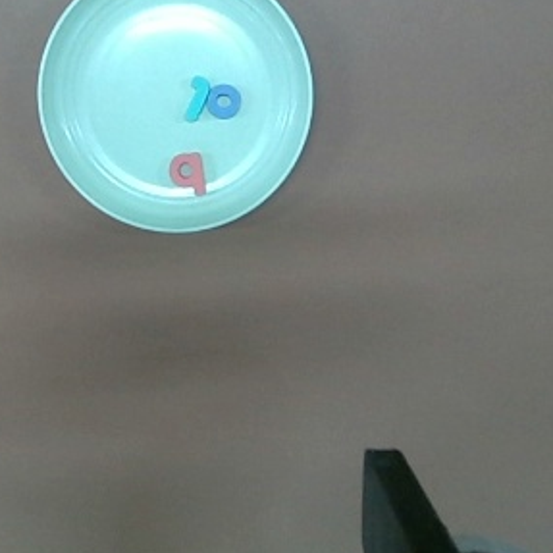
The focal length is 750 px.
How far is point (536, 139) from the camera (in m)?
0.560
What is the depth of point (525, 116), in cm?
55.7
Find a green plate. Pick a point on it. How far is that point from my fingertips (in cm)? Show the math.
Where the fingertips would meet: pixel (146, 466), depth ≈ 16.4 cm
Green plate: pixel (176, 70), depth ≈ 55.2 cm
Ahead = object depth - fingertip depth = 55.2 - 16.4 = 38.8 cm
Right of the fingertips ≈ -0.2 cm
Down from the fingertips ≈ -14.6 cm
Total distance = √(ahead² + right² + down²) = √(38.8² + (-0.2)² + (-14.6)²) = 41.5 cm
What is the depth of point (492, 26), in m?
0.546
